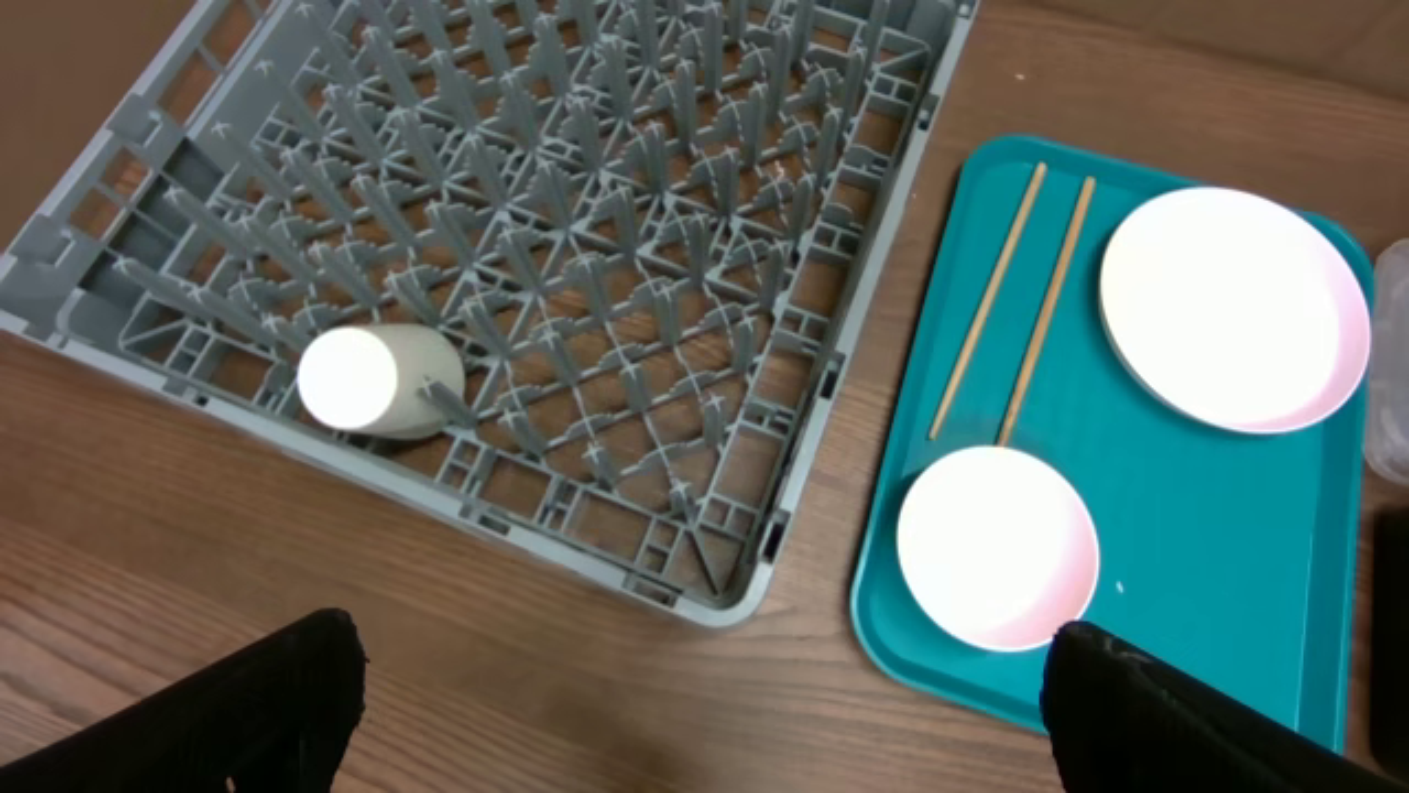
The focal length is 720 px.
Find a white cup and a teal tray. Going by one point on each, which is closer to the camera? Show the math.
White cup: at (368, 364), depth: about 39.2 cm
Teal tray: at (1225, 509), depth: about 47.6 cm
Comparison: 39.2 < 47.6
Closer: white cup
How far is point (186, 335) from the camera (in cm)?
49.3
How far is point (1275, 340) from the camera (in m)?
0.506
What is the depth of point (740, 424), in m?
0.479
